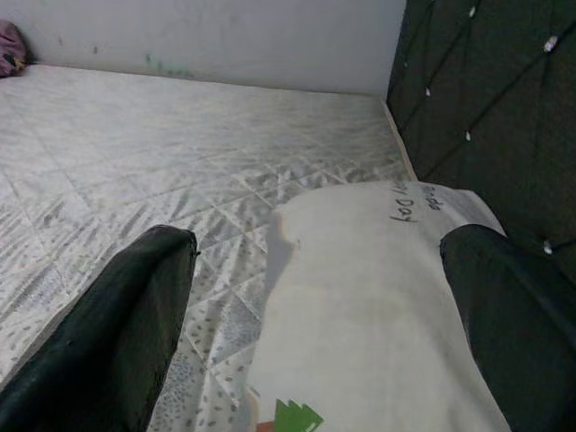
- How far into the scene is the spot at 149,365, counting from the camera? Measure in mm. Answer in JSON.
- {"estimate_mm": 74}
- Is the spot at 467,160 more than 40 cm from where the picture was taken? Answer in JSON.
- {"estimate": true}
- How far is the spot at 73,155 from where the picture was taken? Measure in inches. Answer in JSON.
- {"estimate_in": 34.2}
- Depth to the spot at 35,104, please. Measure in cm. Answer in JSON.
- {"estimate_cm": 108.5}
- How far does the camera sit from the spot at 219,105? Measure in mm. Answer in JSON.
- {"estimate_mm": 1163}
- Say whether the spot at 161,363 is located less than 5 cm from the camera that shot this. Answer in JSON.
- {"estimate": false}
